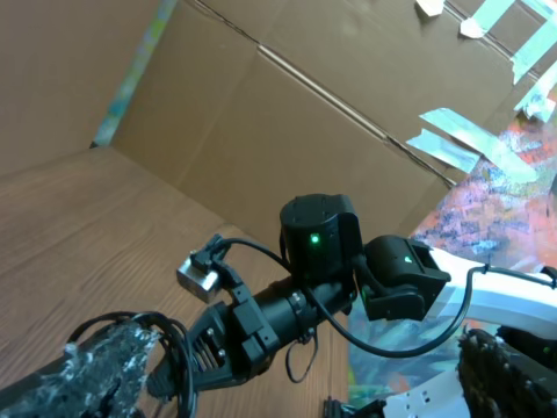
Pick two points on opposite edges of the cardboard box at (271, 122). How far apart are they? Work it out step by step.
True size ≈ 98.1 cm
Edges: (122, 122), (508, 122)
Apparent size = 508 - 122 = 386 px
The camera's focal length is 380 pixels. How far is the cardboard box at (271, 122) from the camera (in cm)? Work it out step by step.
Distance = focal length * true size / apparent size = 380 * 98.1 / 386 = 96.6 cm
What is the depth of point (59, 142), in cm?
81.7
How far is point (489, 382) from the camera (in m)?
0.08
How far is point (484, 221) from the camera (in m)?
1.01
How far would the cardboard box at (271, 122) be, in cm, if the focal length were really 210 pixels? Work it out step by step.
Distance = focal length * true size / apparent size = 210 * 98.1 / 386 = 53.4 cm
